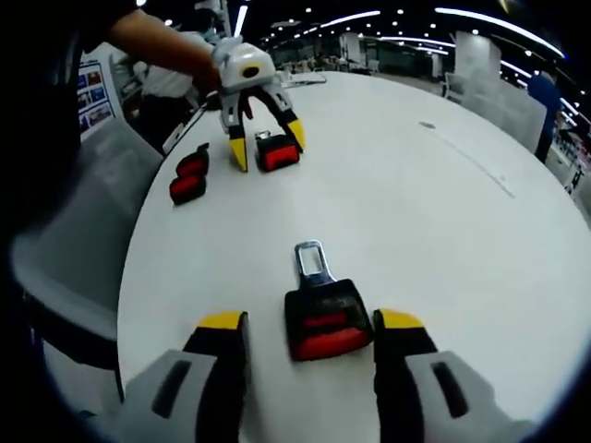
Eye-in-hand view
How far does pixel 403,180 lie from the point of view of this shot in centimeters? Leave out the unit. 21.4
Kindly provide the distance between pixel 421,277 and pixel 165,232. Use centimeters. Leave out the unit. 27.9
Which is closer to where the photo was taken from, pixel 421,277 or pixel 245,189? pixel 421,277
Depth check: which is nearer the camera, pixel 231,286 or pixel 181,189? pixel 231,286
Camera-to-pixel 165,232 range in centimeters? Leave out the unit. 20.2
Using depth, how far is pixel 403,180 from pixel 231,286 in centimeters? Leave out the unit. 22.4
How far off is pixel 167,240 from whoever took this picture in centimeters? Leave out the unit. 19.1
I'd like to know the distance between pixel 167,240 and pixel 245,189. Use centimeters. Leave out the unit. 11.7
